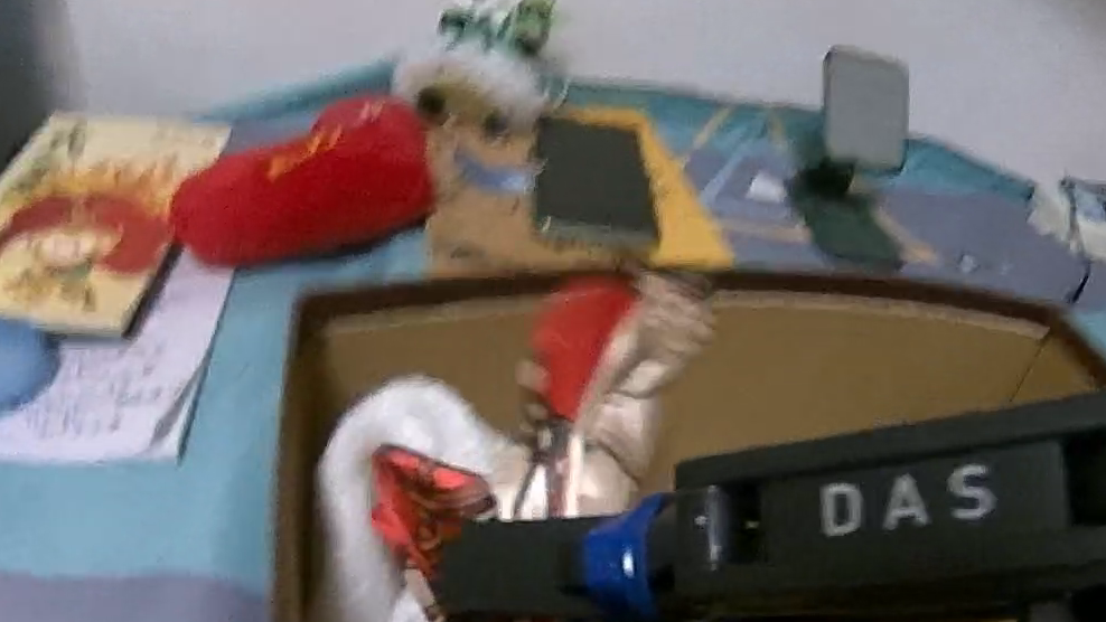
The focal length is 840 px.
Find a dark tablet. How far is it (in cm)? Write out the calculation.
Location: (593, 178)
Edges: (534, 173), (654, 193)
Span in the image = √((654 - 534)² + (193 - 173)²) = 122 px
True span ≈ 7.6 cm
Depth = focal length × true span / span in the image = 840 × 7.6 / 122 = 52.3 cm
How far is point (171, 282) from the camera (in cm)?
41.4
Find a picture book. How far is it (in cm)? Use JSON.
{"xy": [66, 223], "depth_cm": 40.5}
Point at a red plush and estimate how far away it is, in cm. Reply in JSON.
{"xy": [302, 178], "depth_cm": 40.6}
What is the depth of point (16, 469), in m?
0.312
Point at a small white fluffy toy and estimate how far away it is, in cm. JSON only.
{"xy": [481, 65], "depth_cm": 49.7}
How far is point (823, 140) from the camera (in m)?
0.511
